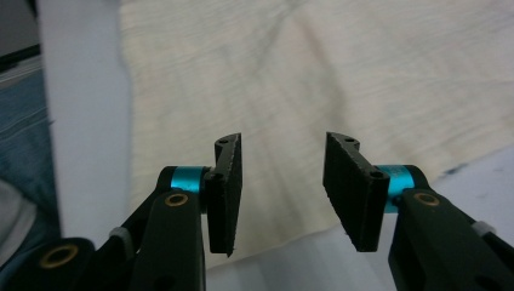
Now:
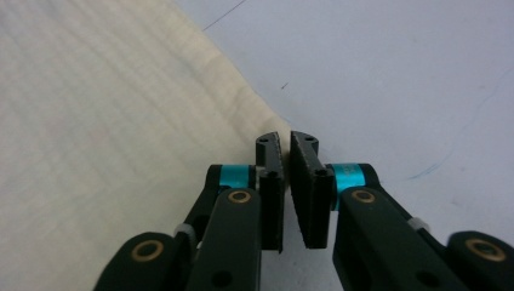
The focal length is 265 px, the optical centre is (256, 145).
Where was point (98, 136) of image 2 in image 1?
[401, 60]
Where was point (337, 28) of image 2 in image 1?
out of view
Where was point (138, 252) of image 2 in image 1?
on the gripper
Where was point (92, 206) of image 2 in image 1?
[405, 97]
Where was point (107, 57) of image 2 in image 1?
[398, 17]
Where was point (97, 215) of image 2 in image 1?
[409, 103]
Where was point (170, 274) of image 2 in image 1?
on the gripper
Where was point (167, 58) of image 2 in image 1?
[445, 23]
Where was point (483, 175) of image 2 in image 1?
out of view
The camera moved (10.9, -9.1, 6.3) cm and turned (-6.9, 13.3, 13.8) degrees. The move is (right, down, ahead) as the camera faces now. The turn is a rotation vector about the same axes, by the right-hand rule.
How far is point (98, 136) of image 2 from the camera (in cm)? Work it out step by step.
In image 1: (401, 60)
Lens distortion: small
Corrected for the turn = (401, 60) rotated by (6.9, -13.3, -13.8) degrees = (308, 8)
Disparity in x = 308 - 98 = 210 px
Pixels from centre = 308 - 256 = 52 px
Depth = (focal length * move right - pixels from centre * move ahead) / disparity = (265 * 10.9 - 52 * 6.3) / 210 = (2888.5 - 327.6) / 210 = 2560.9 / 210 = 12.2 cm
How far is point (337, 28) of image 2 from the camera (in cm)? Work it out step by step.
In image 1: out of view, so can't triangulate
Depth: about 14.2 cm
